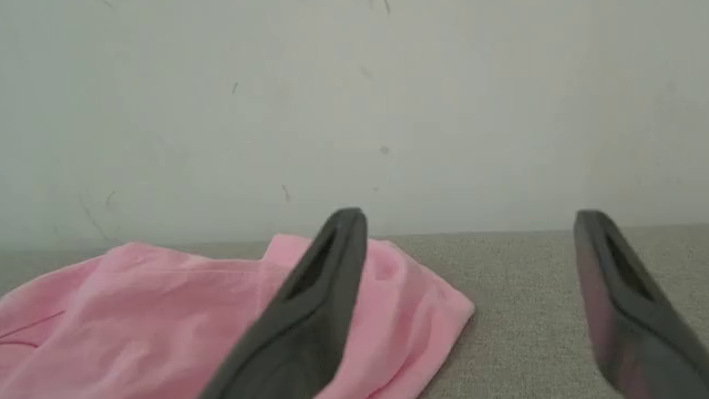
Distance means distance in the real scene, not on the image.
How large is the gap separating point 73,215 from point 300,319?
0.75m

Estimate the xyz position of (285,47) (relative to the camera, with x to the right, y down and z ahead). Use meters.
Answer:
(-0.070, -0.156, 0.576)

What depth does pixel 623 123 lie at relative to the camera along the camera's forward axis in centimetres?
51.9

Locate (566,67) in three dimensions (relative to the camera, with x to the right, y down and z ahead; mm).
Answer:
(209, -131, 509)

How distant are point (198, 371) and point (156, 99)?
42.6 centimetres

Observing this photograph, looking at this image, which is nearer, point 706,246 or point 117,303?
point 117,303

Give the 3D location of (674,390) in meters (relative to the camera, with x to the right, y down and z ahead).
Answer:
(0.038, 0.024, 0.061)

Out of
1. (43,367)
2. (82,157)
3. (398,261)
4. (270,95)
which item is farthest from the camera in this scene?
(82,157)

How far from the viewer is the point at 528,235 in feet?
1.51

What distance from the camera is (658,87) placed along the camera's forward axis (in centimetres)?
49.3

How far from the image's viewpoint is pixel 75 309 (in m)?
0.29

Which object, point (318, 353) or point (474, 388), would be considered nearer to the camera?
point (318, 353)

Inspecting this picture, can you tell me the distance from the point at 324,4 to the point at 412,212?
0.806 ft

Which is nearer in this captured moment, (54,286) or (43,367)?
(43,367)

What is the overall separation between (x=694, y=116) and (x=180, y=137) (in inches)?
21.98

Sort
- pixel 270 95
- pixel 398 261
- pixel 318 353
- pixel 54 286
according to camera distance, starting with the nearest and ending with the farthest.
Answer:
pixel 318 353 → pixel 54 286 → pixel 398 261 → pixel 270 95

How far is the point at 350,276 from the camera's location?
0.10 metres

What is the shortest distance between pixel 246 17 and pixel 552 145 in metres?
0.34

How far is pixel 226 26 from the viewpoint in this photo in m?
0.58

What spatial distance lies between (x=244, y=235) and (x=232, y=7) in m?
0.27

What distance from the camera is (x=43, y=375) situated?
28.7 centimetres

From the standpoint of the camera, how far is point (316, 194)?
654 mm

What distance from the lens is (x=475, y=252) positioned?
1.467ft
